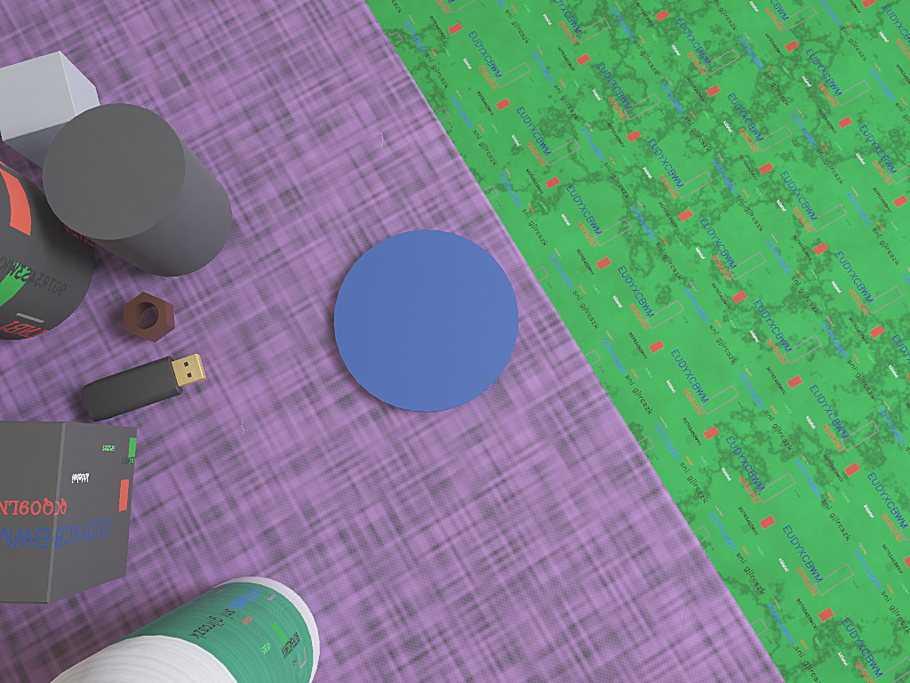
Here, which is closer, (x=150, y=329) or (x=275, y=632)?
(x=275, y=632)

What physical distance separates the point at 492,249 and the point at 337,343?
3.36 inches

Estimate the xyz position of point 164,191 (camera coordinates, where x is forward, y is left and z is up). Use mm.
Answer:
(295, 114, 59)

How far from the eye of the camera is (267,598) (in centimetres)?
30.4

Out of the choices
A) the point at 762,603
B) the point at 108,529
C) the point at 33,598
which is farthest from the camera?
the point at 762,603

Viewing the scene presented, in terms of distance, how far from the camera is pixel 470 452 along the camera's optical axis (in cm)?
34.2

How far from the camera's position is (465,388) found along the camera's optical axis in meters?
0.342

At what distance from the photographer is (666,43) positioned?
1281 mm

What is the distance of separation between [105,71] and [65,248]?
0.104 meters

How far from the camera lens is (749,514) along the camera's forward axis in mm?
1166

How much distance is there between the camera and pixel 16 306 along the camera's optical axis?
30.8 centimetres

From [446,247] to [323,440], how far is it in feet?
0.347

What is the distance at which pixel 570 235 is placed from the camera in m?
1.232

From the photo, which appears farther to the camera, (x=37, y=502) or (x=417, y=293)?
(x=417, y=293)

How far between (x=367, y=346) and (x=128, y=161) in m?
0.125

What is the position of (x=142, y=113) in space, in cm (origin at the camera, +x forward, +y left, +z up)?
(30.0, 12.5, 9.1)

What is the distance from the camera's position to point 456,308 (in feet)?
1.140
